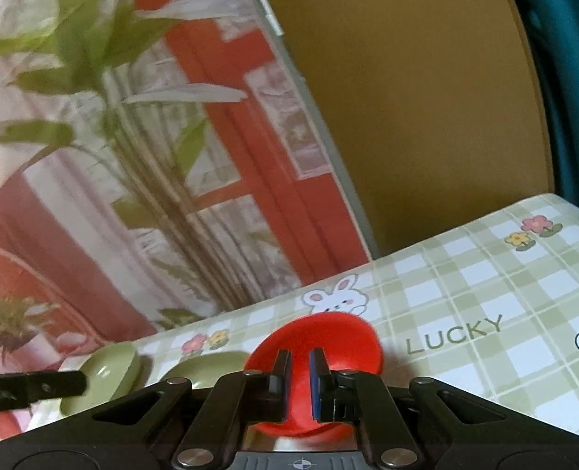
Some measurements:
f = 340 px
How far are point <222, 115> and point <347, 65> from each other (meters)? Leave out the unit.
0.162
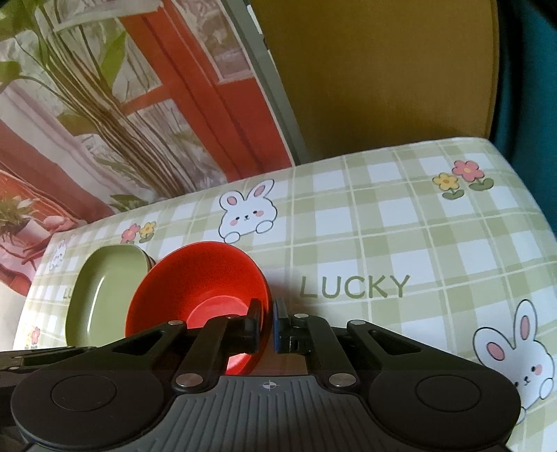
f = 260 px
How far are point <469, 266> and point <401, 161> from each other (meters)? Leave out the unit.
0.148
